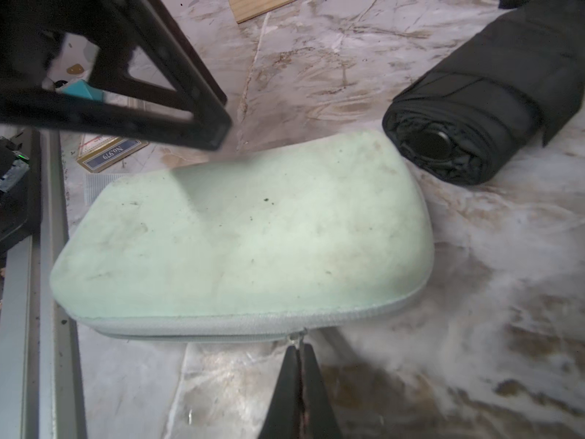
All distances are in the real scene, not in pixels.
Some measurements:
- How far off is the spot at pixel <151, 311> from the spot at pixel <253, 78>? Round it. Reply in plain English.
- roughly 23 centimetres
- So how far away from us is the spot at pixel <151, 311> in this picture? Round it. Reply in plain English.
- 10 centimetres or so.
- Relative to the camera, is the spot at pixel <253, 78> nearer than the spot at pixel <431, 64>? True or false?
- false
